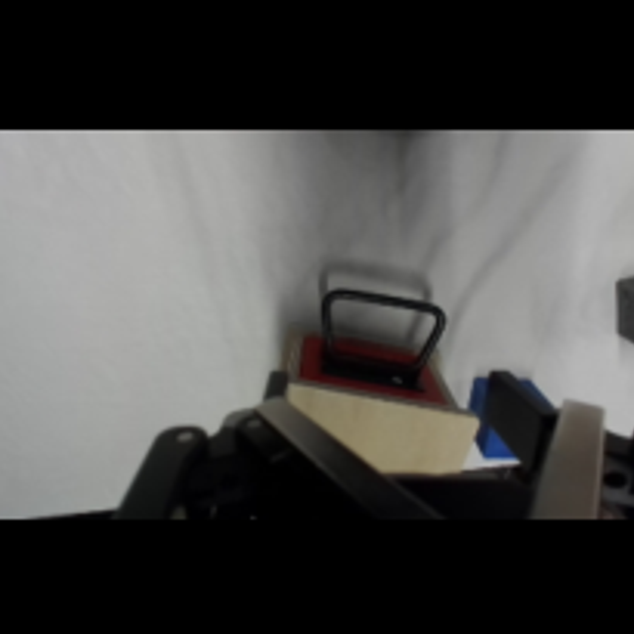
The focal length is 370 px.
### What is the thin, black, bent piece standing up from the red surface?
It is a handle.

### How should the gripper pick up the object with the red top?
Close the jaws around the black handle on top and lift straight up.

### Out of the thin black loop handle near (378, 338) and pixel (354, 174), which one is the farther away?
the thin black loop handle near (378, 338)

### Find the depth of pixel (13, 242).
0.350 m

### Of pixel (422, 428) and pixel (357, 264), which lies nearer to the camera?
pixel (422, 428)

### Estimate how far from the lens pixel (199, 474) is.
0.098 m

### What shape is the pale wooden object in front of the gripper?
A rectangular block

